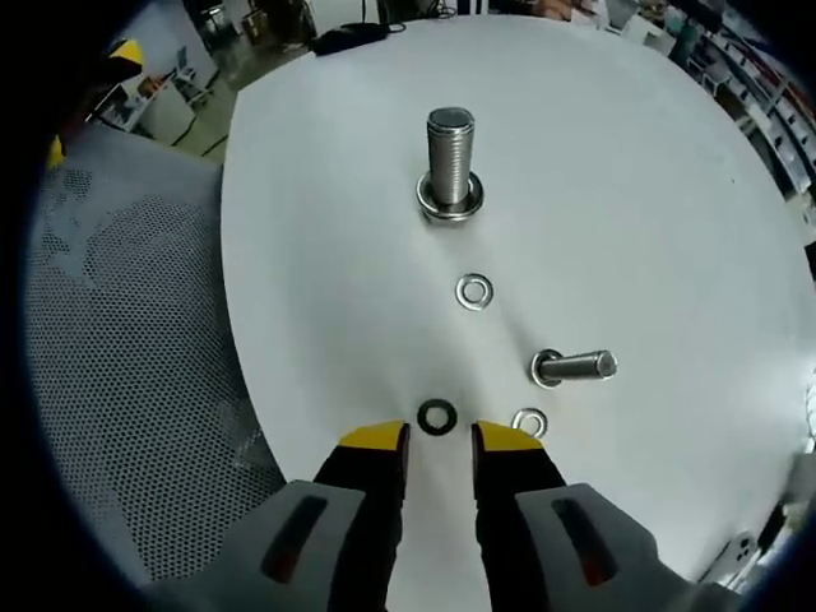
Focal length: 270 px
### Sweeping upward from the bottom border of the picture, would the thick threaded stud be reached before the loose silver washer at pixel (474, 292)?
no

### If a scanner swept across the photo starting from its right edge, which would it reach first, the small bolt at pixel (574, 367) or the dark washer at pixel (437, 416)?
the small bolt

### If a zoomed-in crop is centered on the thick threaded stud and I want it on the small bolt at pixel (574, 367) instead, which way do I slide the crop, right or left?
right

